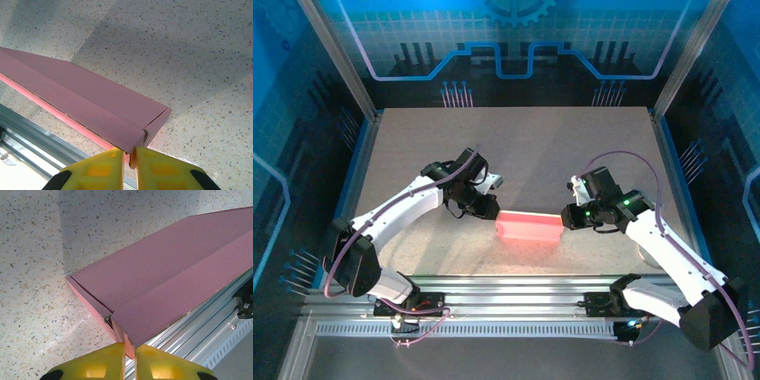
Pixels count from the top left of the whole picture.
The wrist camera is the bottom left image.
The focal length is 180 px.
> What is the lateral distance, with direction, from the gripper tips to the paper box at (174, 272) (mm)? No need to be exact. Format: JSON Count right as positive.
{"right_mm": 28}
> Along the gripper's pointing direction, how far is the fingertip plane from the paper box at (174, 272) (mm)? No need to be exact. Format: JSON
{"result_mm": 38}
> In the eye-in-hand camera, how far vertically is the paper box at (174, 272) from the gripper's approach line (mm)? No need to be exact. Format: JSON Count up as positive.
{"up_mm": 29}
